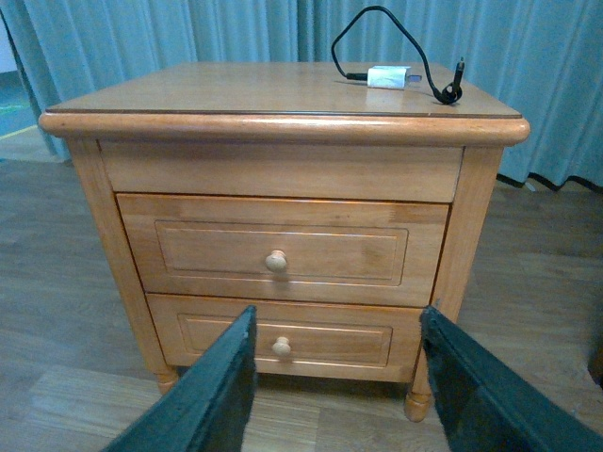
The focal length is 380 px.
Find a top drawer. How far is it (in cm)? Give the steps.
Position in the image: (388, 173)
Edges: (106, 165), (457, 175)
Span in the image = sqrt((457 - 106)**2 + (175 - 165)**2) = 351 px
Physical span ~ 36.7 cm
Distance from the camera = focal length * physical span / span in the image = 380 * 36.7 / 351 = 39.7 cm
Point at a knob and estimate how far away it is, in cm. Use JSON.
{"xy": [277, 259], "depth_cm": 42.3}
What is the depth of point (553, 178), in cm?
135.6
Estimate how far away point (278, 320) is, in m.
0.50
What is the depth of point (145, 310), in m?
0.51
